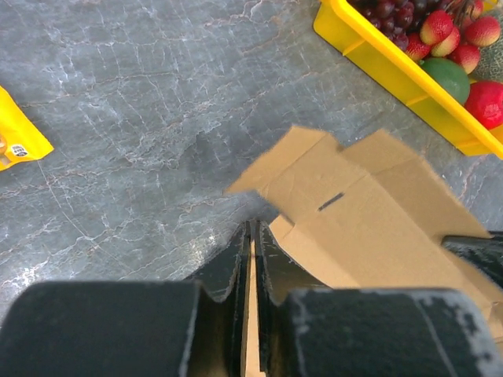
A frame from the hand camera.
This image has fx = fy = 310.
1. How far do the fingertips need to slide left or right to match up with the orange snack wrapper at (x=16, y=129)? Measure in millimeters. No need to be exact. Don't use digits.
left by one hundred sixty-six millimetres
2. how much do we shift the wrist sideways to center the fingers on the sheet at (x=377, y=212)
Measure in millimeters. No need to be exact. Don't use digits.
right by one hundred ten millimetres
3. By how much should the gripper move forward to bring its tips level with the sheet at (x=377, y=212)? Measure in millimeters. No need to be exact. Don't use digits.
seventy-eight millimetres
